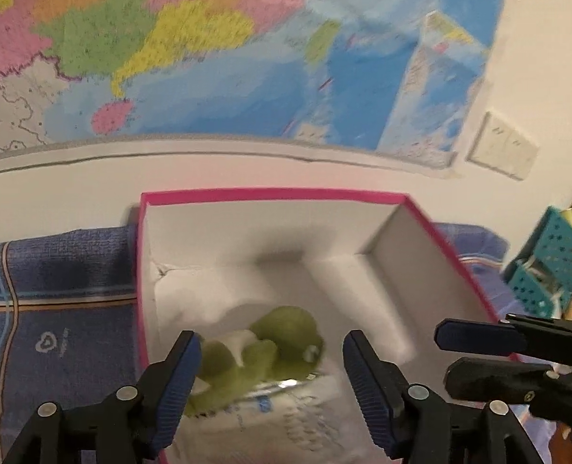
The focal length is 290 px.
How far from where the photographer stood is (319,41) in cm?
21.2

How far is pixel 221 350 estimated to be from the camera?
0.163 metres

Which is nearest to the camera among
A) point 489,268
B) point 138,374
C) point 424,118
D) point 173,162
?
point 138,374

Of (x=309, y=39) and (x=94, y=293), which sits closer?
(x=309, y=39)

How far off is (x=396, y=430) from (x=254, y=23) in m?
0.256

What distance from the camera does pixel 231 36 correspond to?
190 mm

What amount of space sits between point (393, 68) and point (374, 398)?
0.291 m

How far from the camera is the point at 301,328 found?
214 mm

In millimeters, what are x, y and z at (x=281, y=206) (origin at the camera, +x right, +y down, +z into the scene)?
(-4, -24, 278)

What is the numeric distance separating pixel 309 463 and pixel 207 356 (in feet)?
0.392

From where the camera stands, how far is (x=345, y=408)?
0.687 feet

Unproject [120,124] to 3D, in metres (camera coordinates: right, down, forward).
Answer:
(-0.135, -0.092, 0.202)

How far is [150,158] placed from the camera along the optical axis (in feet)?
0.767

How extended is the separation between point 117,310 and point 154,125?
17.9 cm

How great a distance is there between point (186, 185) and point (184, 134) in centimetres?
5.4

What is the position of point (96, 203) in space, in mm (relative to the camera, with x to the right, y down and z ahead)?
(-179, -31, 236)

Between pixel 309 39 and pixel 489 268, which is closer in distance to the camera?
pixel 309 39

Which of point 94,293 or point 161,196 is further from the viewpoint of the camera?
point 94,293

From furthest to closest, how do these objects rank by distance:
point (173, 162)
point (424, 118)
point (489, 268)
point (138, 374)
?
point (489, 268), point (424, 118), point (173, 162), point (138, 374)

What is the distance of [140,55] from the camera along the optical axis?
0.174 metres

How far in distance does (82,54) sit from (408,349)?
0.412 meters

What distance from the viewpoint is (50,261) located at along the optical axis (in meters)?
0.219

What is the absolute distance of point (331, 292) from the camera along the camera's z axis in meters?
0.322
